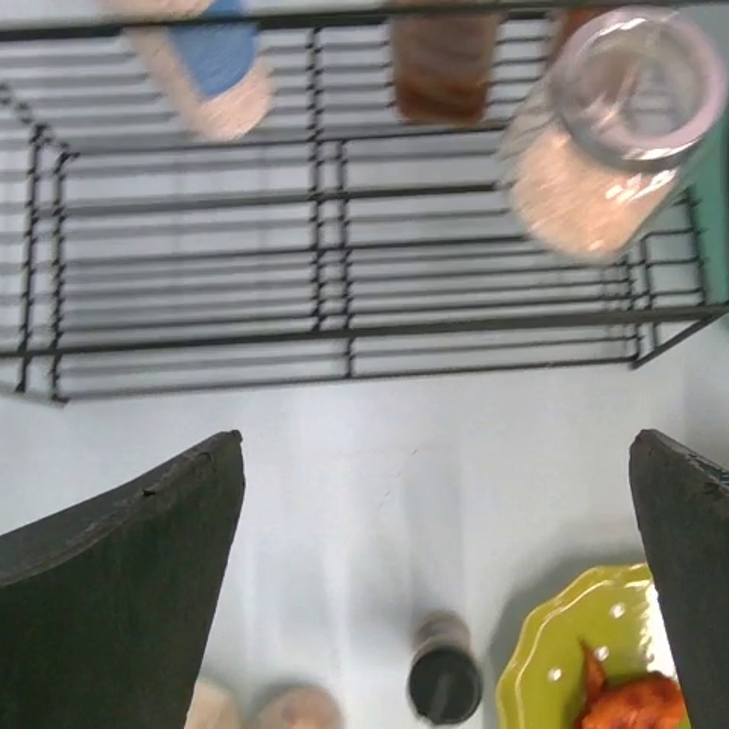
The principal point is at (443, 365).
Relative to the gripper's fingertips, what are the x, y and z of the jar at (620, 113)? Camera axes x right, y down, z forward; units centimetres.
(7.4, -12.2, 11.6)
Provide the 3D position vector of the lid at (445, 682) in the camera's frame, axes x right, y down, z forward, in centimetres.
(0.1, 17.1, 35.0)
